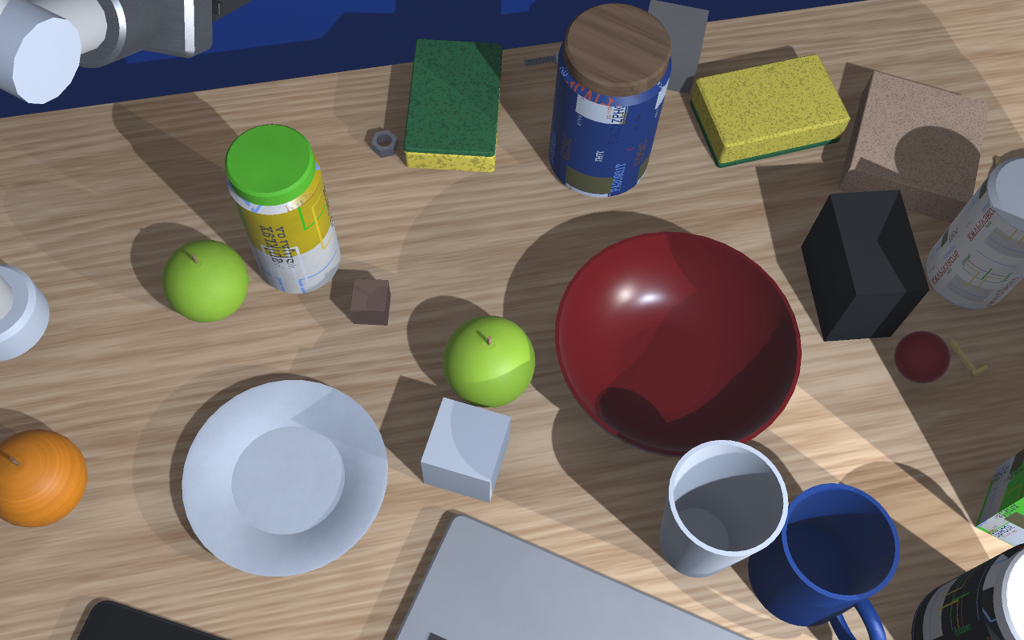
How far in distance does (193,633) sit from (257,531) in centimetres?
7.8

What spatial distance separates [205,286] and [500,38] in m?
0.51

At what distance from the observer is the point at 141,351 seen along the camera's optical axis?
2.615 feet

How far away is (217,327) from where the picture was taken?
80.8cm

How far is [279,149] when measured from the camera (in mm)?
711

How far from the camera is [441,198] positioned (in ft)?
2.84

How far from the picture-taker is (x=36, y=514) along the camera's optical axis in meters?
0.70

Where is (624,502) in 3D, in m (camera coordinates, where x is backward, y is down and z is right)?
(-0.756, 0.131, 0.081)

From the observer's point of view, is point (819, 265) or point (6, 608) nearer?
point (6, 608)

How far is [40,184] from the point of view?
860 mm

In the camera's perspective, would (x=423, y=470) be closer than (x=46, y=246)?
Yes

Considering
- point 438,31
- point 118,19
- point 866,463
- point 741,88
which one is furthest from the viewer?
point 438,31

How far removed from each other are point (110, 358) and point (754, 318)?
0.49 m

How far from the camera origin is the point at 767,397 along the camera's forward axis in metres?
0.76

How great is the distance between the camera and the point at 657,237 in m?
0.79

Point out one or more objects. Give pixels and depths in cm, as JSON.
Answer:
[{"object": "block", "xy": [466, 450], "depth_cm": 71.8}, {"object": "sponge", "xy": [768, 110], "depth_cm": 87.2}]

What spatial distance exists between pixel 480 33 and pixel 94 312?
52.3 cm

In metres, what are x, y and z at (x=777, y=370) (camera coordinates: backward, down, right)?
(-0.767, 0.037, 0.194)
